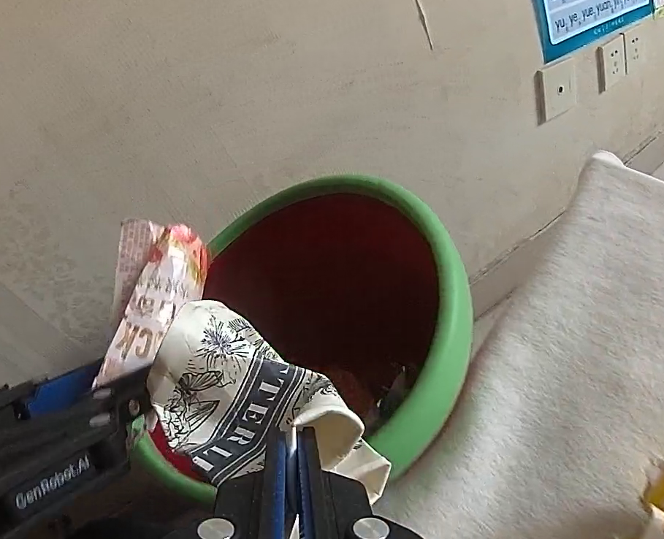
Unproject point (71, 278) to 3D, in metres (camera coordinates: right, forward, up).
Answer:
(-0.258, 0.397, -0.003)

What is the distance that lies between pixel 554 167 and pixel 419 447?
0.623 m

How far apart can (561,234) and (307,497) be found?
0.260 metres

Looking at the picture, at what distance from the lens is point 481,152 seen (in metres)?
0.574

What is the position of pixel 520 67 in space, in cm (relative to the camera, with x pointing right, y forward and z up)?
(25.5, 52.5, 27.6)

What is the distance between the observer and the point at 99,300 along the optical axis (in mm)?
426

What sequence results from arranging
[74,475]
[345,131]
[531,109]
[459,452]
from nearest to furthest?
[74,475] < [459,452] < [345,131] < [531,109]

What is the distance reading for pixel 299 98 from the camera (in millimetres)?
419

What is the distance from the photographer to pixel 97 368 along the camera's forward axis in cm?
18.7

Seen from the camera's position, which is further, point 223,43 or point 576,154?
point 576,154

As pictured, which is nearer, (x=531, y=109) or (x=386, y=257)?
(x=386, y=257)

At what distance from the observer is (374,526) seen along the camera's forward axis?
74 millimetres

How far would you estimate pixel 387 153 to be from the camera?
50.5 centimetres

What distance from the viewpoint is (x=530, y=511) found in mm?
177

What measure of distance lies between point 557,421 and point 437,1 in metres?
0.432

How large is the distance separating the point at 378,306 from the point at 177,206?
21.3 centimetres

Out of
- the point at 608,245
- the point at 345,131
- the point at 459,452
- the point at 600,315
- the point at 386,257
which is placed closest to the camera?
the point at 459,452

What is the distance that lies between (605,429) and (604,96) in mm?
684

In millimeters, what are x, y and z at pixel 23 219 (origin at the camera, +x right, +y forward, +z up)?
(-279, 341, 56)

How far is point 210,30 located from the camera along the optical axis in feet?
1.123

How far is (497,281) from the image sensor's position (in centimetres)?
74.6

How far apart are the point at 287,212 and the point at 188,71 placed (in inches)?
6.16
